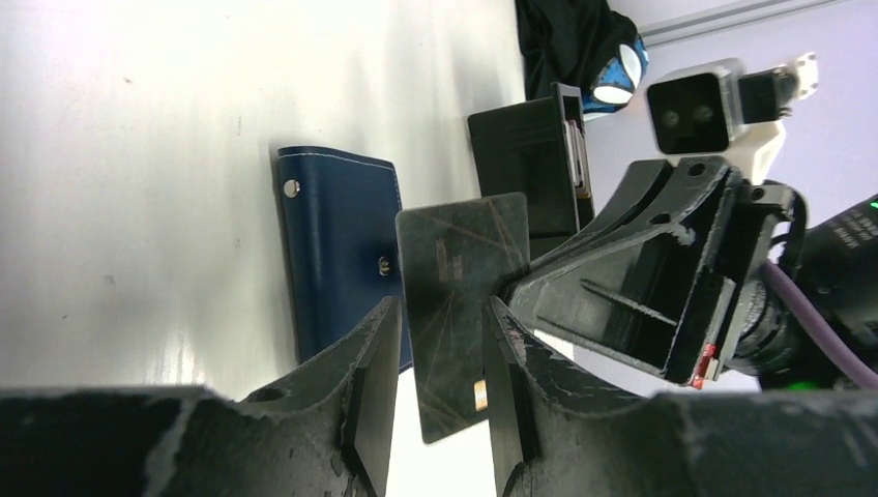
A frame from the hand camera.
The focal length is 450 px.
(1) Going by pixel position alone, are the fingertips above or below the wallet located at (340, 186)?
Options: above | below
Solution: below
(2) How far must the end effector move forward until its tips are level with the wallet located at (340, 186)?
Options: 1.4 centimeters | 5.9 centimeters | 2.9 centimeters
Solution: 5.9 centimeters
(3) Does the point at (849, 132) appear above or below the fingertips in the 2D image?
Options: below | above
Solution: above
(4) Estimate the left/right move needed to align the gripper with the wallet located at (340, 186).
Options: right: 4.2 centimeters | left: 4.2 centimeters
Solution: left: 4.2 centimeters
